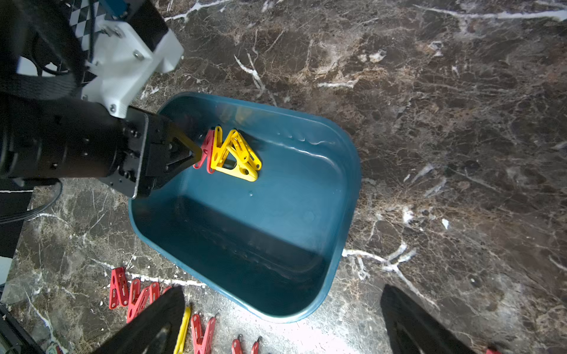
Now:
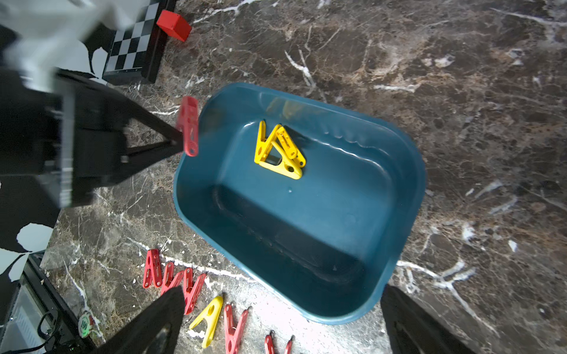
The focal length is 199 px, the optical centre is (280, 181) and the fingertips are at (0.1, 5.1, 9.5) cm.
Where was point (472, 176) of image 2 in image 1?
[408, 163]
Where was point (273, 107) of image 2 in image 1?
[226, 114]
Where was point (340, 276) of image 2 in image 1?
[302, 273]
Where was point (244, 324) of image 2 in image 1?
[213, 331]
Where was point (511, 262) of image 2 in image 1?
[445, 239]
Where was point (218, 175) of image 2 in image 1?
[179, 186]
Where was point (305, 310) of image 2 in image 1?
[265, 313]
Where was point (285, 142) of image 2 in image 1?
[239, 147]
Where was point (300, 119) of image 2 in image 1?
[252, 123]
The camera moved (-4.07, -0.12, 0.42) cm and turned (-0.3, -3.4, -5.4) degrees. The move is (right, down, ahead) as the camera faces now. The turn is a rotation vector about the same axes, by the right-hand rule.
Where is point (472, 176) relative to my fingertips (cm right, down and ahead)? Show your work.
Same point in image 1: (408, 163)
Lens distortion: small
With the camera's turn undone = (408, 163) rotated by (0.3, 3.4, 5.4) degrees = (427, 174)
Disparity in x = 427 - 472 = -45 px
Pixels from centre = 427 - 280 = 147 px
Depth = (focal length × move right - pixels from centre × move ahead) / disparity = (199 × (-4.07) - 147 × 0.42) / (-45) = (-809.93 - 61.74) / (-45) = -871.67 / (-45) = 19.4 cm
Right of the camera = (x - centre x) × depth / focal length = (472 - 280) × 19.4 / 199 = 18.7 cm
Down from the camera = (y - centre y) × depth / focal length = (176 - 181) × 19.4 / 199 = -0.5 cm
Offset = (right, down, depth) - fingertips = (18.7, -0.5, 19.4) - (0.1, 5.1, 9.5) = (18.6, -5.6, 9.9) cm
Between the fingers? no
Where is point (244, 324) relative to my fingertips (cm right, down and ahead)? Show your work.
Same point in image 1: (213, 331)
Lens distortion: small
With the camera's turn undone = (213, 331) rotated by (0.3, 3.4, 5.4) degrees = (213, 320)
Disparity in x = 213 - 244 = -31 px
Pixels from centre = 213 - 280 = -67 px
Depth = (focal length × move right - pixels from centre × move ahead) / disparity = (199 × (-4.07) - (-67) × 0.42) / (-31) = (-809.93 - (-28.14)) / (-31) = -781.79 / (-31) = 25.2 cm
Right of the camera ≈ -4.5 cm
Down from the camera ≈ 16.8 cm
Offset = (right, down, depth) - fingertips = (-4.5, 16.8, 25.2) - (0.1, 5.1, 9.5) = (-4.6, 11.7, 15.7) cm
Between the fingers? no
